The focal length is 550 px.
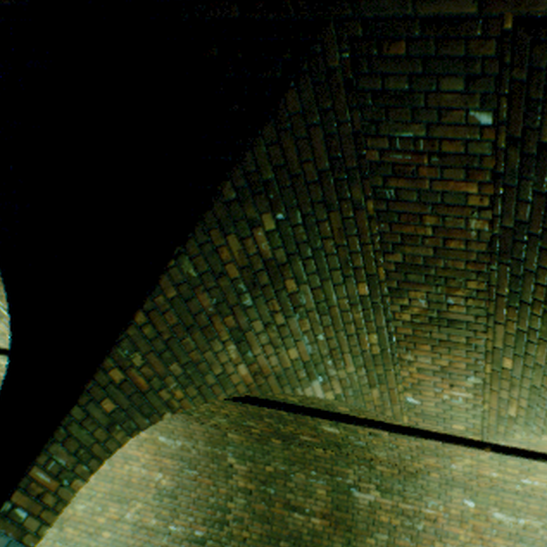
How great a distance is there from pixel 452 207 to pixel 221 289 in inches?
71.5

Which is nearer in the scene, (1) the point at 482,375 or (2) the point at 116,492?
(1) the point at 482,375

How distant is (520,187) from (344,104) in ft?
3.78

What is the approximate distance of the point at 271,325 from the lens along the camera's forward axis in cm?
473

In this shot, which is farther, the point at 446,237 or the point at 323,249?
the point at 323,249

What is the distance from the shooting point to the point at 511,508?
19.6ft

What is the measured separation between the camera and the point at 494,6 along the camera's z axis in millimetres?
2669

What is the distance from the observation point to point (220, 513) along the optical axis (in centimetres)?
805

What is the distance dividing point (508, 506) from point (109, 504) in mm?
6244

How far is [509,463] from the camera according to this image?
17.4 feet

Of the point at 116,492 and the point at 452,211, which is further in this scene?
the point at 116,492

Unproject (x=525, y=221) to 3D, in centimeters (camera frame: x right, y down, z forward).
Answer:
(160, -33, 339)

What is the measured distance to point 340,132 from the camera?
3.60 m

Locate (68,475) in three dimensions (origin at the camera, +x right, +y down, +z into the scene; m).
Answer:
(-1.46, 1.48, 4.12)

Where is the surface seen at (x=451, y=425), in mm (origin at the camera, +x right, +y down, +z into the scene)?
(1880, 1586, 5448)

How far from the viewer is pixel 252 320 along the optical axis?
4656 mm

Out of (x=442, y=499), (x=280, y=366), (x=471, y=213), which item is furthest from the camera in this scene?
(x=442, y=499)

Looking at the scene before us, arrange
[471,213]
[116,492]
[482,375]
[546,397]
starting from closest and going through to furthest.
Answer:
[471,213] < [546,397] < [482,375] < [116,492]

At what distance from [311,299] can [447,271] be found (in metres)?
1.16

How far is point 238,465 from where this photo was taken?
7862 mm

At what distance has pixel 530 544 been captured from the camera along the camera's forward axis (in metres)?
5.95

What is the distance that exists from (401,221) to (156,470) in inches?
252

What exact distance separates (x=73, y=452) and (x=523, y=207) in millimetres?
3525
